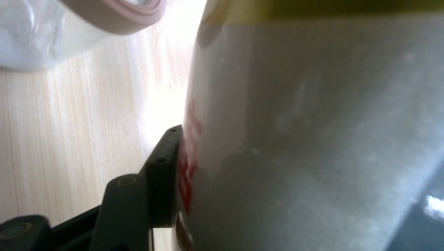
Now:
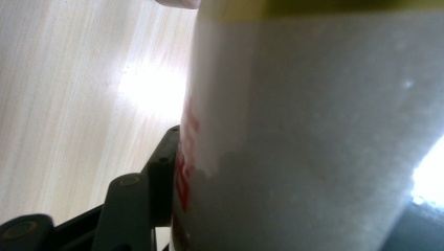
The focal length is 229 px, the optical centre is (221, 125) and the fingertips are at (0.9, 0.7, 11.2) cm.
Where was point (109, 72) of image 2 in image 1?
[124, 122]
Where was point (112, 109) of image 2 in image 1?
[141, 152]
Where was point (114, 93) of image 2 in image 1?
[136, 138]
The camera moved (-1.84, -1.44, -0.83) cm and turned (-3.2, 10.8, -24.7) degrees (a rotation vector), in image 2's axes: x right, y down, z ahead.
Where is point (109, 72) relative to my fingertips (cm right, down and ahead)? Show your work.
Match in image 1: (124, 122)
Lens distortion: small
With the camera's turn undone = (124, 122) rotated by (3.2, -10.8, 24.7) degrees = (83, 54)
Parallax in x = 83 - 109 = -26 px
Pixels from centre = 83 - 221 = -138 px
Depth = (focal length * move right - pixels from centre * move ahead) / parallax = (229 * (-1.84) - (-138) * (-0.83)) / (-26) = (-421.36 - 114.54) / (-26) = -535.9 / (-26) = 20.6 cm
Right of the camera = (x - centre x) * depth / focal length = (109 - 221) * 20.6 / 229 = -10.1 cm
Down from the camera = (y - centre y) * depth / focal length = (72 - 125) * 20.6 / 229 = -4.8 cm
From the fingertips = (right, down, depth) - fingertips = (-10.1, -4.8, 20.6) - (0.9, 0.7, 11.2) = (-11.0, -5.5, 9.4) cm
Between the fingers? no
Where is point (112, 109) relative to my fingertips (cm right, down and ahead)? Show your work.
Match in image 1: (141, 152)
Lens distortion: small
With the camera's turn undone = (141, 152) rotated by (3.2, -10.8, 24.7) degrees = (88, 92)
Parallax in x = 88 - 112 = -24 px
Pixels from centre = 88 - 221 = -133 px
Depth = (focal length * move right - pixels from centre * move ahead) / parallax = (229 * (-1.84) - (-133) * (-0.83)) / (-24) = (-421.36 - 110.39) / (-24) = -531.75 / (-24) = 22.2 cm
Right of the camera = (x - centre x) * depth / focal length = (112 - 221) * 22.2 / 229 = -10.6 cm
Down from the camera = (y - centre y) * depth / focal length = (109 - 125) * 22.2 / 229 = -1.6 cm
From the fingertips = (right, down, depth) - fingertips = (-10.6, -1.6, 22.2) - (0.9, 0.7, 11.2) = (-11.5, -2.3, 11.0) cm
Between the fingers? no
